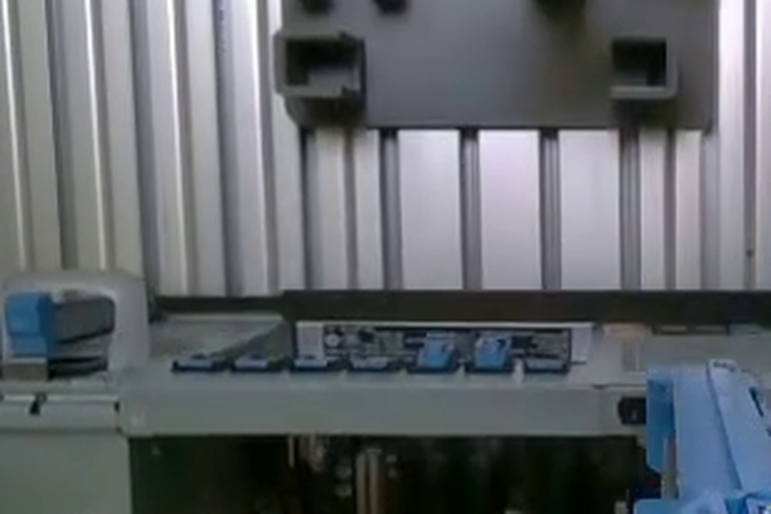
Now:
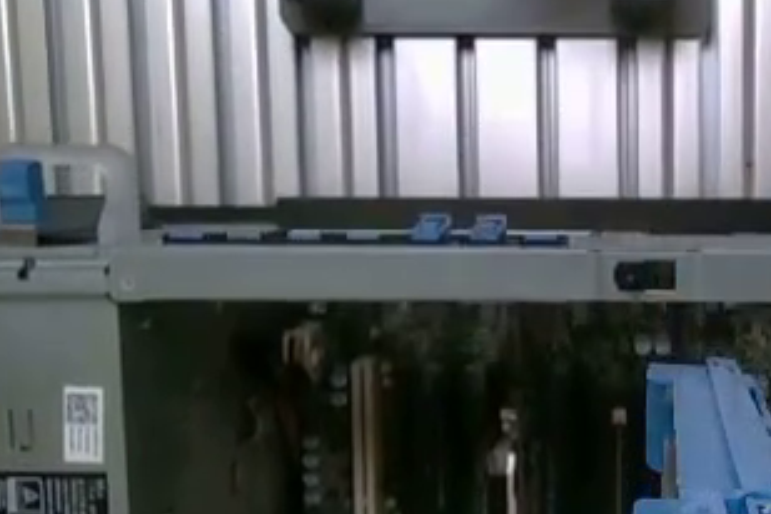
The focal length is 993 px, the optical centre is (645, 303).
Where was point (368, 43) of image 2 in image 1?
[372, 134]
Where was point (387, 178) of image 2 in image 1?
[392, 265]
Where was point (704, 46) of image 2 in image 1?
[706, 136]
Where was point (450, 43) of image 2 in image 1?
[453, 134]
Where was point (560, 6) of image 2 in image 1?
[562, 99]
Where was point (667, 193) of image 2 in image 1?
[669, 281]
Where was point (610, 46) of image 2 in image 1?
[612, 136]
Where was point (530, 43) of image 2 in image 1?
[532, 133]
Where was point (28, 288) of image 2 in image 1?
[40, 423]
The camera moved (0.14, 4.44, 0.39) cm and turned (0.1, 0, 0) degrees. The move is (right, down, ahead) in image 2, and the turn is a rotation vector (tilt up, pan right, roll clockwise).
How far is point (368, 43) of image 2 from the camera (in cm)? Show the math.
In image 1: (372, 134)
Lens distortion: small
Corrected for the turn = (372, 134) rotated by (-0.1, 0, 0) degrees = (372, 136)
Disparity in y = 136 - 43 = 93 px
Pixels from centre = 136 - 303 = -167 px
Depth = (focal length * move down - pixels from centre * move ahead) / disparity = (993 * 4.44 - (-167) * 0.39) / 93 = (4408.92 - (-65.13)) / 93 = 4474.05 / 93 = 48.1 cm
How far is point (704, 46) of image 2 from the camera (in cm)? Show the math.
In image 1: (706, 136)
Lens distortion: small
Corrected for the turn = (706, 136) rotated by (-0.1, 0, 0) degrees = (706, 138)
Disparity in y = 138 - 46 = 92 px
Pixels from centre = 138 - 303 = -165 px
Depth = (focal length * move down - pixels from centre * move ahead) / disparity = (993 * 4.44 - (-165) * 0.39) / 92 = (4408.92 - (-64.35)) / 92 = 4473.27 / 92 = 48.6 cm
